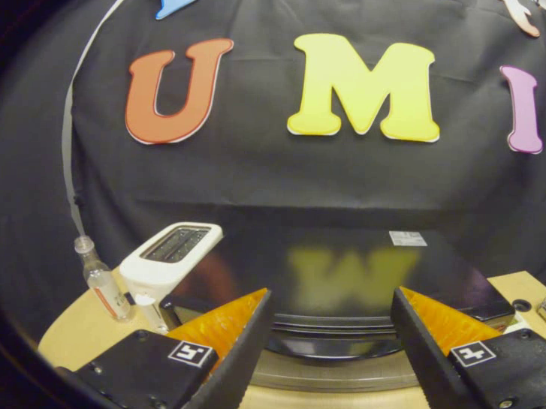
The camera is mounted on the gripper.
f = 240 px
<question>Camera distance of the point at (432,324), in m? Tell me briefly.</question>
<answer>The camera sees the point at (432,324) at a depth of 0.08 metres.</answer>
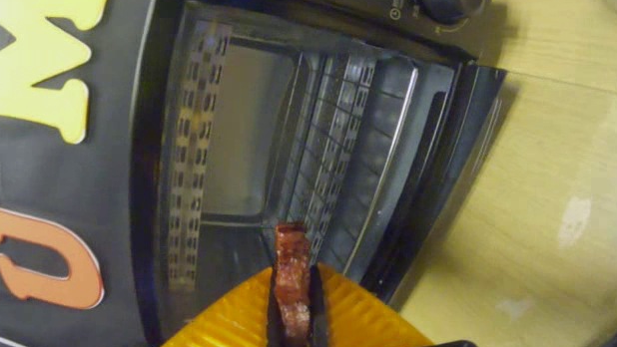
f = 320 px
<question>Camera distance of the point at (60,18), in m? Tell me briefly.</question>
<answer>The camera sees the point at (60,18) at a depth of 0.37 metres.</answer>
